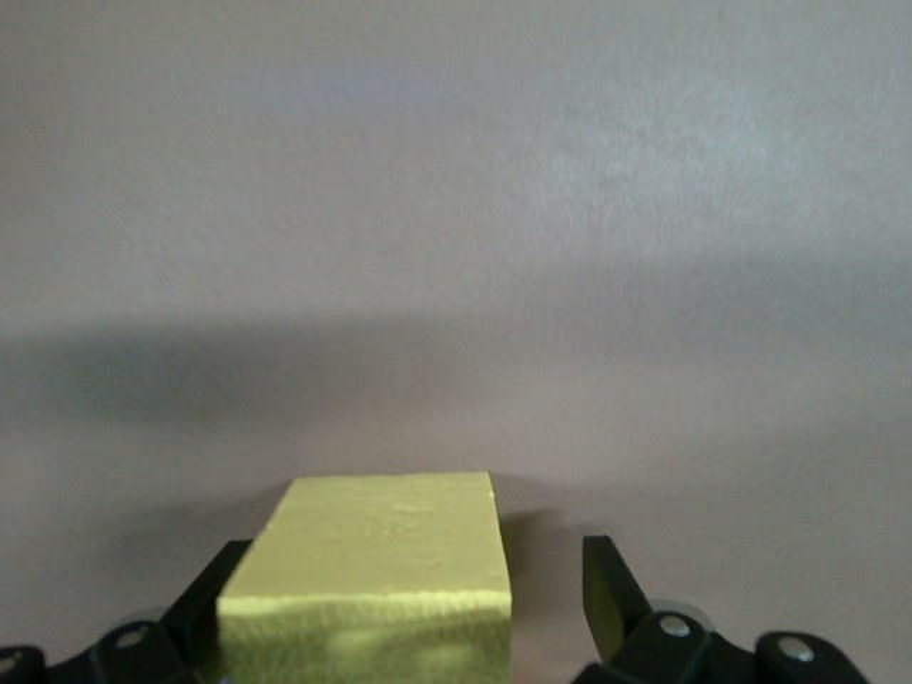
Prompt: How far to the left or right of where the gripper is pointing is the yellow block? Use a full sentence.
Response: I need to move sideways to line up with the yellow block, and the move is 7 mm to the left.

Prompt: The yellow block is how far from the camera? Use a full sentence.
Response: In this image, the depth of the yellow block is roughly 110 mm.

